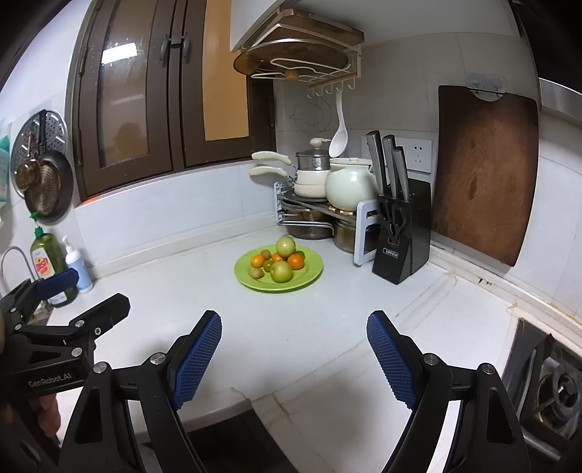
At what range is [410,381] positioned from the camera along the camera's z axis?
6.6 cm

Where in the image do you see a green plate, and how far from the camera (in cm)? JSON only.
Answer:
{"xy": [313, 273], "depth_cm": 51.3}

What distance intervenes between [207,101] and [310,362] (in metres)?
0.825

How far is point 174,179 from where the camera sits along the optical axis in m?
0.605

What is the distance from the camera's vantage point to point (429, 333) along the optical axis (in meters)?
0.332

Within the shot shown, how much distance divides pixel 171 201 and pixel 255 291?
0.416 metres

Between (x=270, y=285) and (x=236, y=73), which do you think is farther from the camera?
(x=236, y=73)

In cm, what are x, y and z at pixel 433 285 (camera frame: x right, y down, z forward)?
(33.2, 8.8, 45.7)

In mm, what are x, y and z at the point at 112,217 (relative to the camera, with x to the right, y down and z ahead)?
(-567, -100, 523)

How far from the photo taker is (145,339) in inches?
13.27

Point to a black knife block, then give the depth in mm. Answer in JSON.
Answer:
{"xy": [398, 233], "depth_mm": 435}

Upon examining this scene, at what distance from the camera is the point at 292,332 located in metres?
0.373

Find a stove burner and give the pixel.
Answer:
[557,393]

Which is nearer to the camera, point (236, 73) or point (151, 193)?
point (151, 193)

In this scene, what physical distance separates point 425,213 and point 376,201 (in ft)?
0.400

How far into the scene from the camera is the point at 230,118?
2.273ft

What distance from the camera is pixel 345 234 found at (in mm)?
612

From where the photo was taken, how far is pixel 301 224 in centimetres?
65.8

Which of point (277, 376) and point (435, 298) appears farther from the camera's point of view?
point (435, 298)

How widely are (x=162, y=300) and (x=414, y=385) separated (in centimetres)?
52.8
